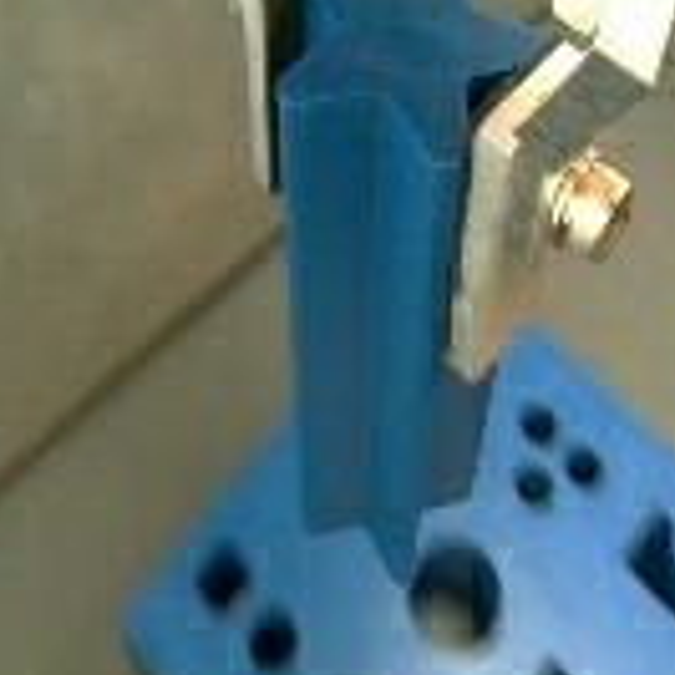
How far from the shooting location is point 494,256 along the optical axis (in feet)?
0.38

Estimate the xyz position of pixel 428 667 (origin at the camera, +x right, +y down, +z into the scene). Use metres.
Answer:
(0.040, 0.108, 0.341)

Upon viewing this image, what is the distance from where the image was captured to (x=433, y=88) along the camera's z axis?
12.0 cm

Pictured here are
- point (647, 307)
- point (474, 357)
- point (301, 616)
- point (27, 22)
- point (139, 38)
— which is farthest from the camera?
point (647, 307)

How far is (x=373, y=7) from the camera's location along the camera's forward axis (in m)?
0.13

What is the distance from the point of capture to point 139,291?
0.47 meters

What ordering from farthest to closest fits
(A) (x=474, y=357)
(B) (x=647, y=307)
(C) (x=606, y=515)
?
1. (B) (x=647, y=307)
2. (C) (x=606, y=515)
3. (A) (x=474, y=357)

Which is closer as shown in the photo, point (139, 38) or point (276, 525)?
point (276, 525)

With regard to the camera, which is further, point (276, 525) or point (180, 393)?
point (180, 393)

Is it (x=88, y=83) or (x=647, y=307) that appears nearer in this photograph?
(x=88, y=83)

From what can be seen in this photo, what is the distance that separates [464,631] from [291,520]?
101mm

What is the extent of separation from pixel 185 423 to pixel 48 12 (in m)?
0.18

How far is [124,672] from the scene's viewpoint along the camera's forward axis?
1.275ft

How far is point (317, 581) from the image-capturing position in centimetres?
35.9

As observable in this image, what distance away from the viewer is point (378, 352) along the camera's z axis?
0.15m

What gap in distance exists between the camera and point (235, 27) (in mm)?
487

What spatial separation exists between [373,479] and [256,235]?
34.9 cm

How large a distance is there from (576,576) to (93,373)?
276 millimetres

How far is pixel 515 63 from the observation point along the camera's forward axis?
4.83 inches

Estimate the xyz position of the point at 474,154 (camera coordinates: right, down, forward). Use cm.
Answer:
(1.9, -1.9, 11.2)

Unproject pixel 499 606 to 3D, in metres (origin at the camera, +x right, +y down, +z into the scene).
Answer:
(0.074, 0.092, 0.356)

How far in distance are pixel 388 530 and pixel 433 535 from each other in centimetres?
20.2
